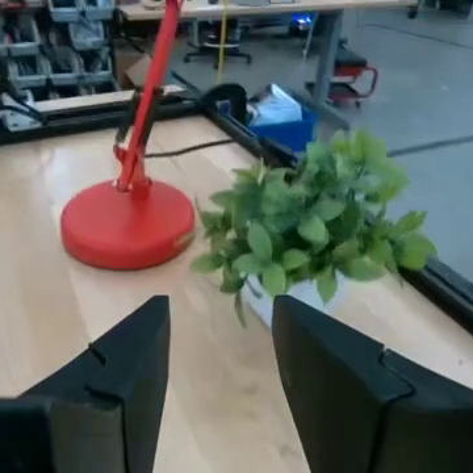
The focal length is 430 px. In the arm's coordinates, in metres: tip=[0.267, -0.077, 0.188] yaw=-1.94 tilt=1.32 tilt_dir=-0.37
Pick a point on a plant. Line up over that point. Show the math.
Plant: at (300, 227)
Going straight down, the gripper lands: below the image
Error right in the image ≈ 0.063 m
Error up in the image ≈ 0.139 m
Image right, in the arm's axes = (cos(yaw), sin(yaw)) = (cos(-1.94), sin(-1.94)) = (-0.361, -0.933)
Image up, in the arm's axes = (-sin(yaw), cos(yaw)) = (0.933, -0.361)
Move = error right * image right + error up * image up = 0.063 * (-0.361, -0.933) + 0.139 * (0.933, -0.361) = (0.107, -0.109) m
New position = tip + move = (0.267, -0.077) + (0.107, -0.109) = (0.374, -0.186) m
Distance to move = sqrt(0.107^2 + (-0.109)^2) = 0.153 m
Lined up already (within 0.02 m)? 0.153 >= 0.02, so no
